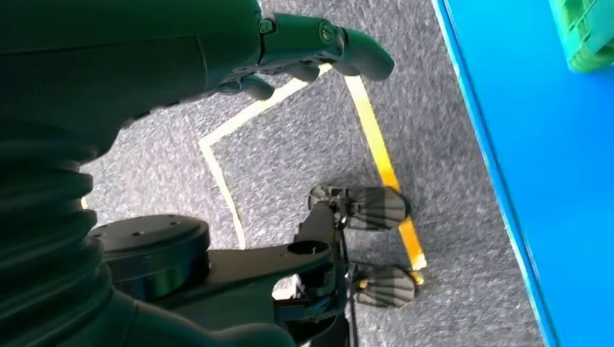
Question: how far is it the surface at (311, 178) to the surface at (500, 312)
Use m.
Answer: Approximately 0.496 m.

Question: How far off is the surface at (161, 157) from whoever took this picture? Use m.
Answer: Approximately 1.157 m.

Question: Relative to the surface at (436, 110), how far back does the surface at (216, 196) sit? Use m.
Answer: Approximately 0.377 m.

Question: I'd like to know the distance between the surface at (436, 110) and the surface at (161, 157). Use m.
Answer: Approximately 0.957 m.

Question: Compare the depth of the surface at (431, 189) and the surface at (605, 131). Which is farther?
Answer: The surface at (431, 189).

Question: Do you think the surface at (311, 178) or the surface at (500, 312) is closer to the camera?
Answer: The surface at (500, 312).

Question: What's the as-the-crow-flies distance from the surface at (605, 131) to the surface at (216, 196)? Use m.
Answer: Approximately 0.945 m.

